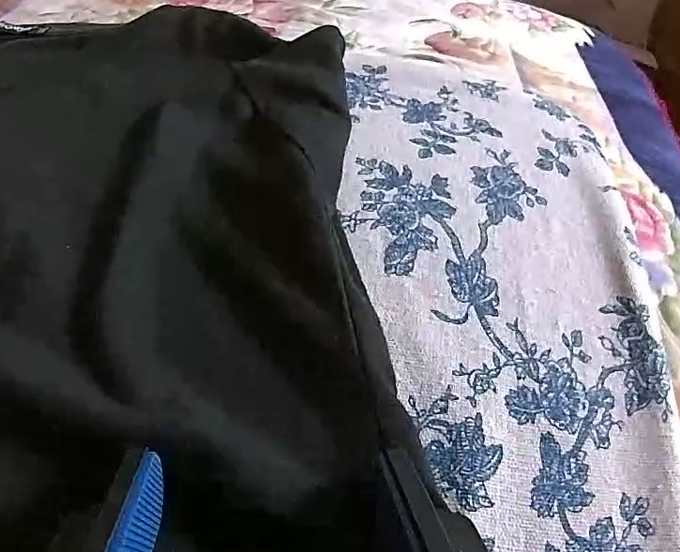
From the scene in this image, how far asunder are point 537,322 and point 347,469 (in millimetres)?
86

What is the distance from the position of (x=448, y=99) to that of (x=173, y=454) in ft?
0.700

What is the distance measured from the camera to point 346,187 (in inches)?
8.30

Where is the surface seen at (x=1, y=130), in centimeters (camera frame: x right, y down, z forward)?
(-14.2, -6.5, 21.6)

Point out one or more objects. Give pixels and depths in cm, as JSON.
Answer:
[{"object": "blue-flowered sheet", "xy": [506, 290], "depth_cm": 18.8}]

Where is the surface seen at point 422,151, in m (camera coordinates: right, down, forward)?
(0.034, -0.051, 0.237)

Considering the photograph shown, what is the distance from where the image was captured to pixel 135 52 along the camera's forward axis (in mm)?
269

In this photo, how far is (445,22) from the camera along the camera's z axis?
43.19 inches

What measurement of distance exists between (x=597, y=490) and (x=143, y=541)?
119 millimetres

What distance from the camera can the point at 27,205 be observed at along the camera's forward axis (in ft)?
0.597

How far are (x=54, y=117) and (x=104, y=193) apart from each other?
0.067m

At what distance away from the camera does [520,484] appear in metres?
0.141

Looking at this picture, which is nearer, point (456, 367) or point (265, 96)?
point (456, 367)

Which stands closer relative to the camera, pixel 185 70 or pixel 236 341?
pixel 236 341

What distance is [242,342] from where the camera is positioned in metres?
0.152

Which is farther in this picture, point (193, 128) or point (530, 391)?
point (193, 128)

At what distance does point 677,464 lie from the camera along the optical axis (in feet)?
0.492

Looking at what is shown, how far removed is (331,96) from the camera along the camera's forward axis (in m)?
0.234
